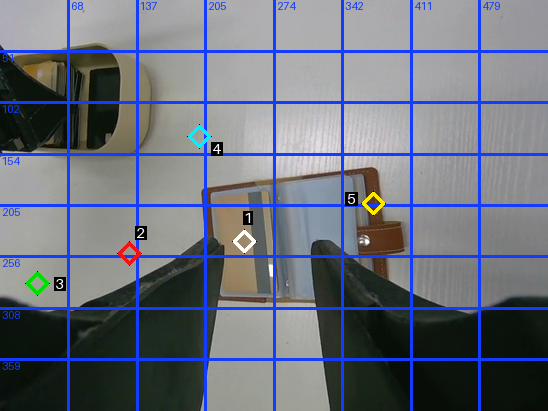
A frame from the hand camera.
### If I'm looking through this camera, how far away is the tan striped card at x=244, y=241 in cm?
about 28.5 centimeters

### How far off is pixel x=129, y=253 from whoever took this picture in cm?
about 34.0 centimeters

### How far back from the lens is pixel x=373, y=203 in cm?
about 24.9 centimeters

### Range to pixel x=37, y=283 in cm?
about 39.5 centimeters

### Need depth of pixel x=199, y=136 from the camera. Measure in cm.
about 30.5 centimeters

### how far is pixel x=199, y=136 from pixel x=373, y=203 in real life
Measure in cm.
about 16.5 centimeters

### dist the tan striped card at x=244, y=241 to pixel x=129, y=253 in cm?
about 13.6 centimeters

